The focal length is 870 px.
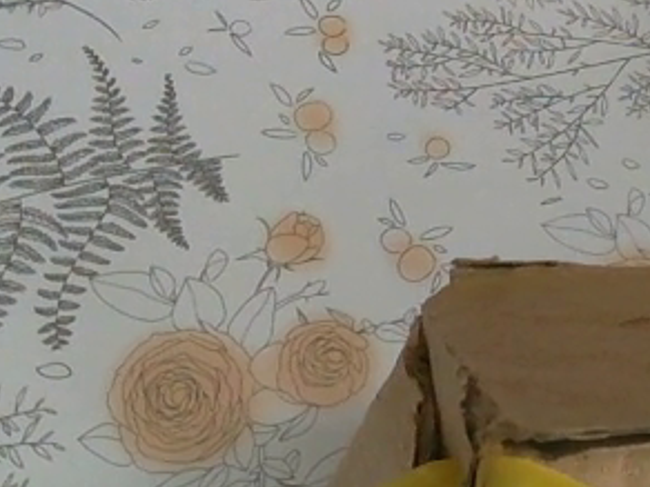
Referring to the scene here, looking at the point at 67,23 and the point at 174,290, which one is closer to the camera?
the point at 174,290

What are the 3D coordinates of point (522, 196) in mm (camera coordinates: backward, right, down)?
(-288, 67, -16)

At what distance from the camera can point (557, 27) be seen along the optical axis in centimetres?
31.2

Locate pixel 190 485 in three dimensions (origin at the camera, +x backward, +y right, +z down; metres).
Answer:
(-0.252, -0.036, 0.067)

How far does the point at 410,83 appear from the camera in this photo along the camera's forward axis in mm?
301

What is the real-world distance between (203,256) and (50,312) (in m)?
0.04

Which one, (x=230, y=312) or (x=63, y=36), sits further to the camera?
(x=63, y=36)

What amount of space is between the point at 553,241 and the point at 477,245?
0.03m

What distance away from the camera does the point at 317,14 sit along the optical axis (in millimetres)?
308

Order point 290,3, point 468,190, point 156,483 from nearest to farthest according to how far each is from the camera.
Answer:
point 156,483
point 468,190
point 290,3

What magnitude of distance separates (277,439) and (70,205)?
0.10m

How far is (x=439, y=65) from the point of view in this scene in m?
0.30

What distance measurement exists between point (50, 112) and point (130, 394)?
3.74 inches

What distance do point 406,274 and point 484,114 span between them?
6.6cm

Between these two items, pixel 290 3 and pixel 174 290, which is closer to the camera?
pixel 174 290

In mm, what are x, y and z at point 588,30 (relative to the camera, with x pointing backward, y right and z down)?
(-313, 99, -81)

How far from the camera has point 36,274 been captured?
27.1 cm

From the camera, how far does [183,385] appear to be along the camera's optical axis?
261 mm

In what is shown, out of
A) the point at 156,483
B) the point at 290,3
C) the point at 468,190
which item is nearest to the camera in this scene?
the point at 156,483

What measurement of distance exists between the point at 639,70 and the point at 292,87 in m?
0.13

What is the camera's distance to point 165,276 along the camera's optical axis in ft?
0.89

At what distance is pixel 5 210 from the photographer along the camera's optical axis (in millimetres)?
277

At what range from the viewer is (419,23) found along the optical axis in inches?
12.19
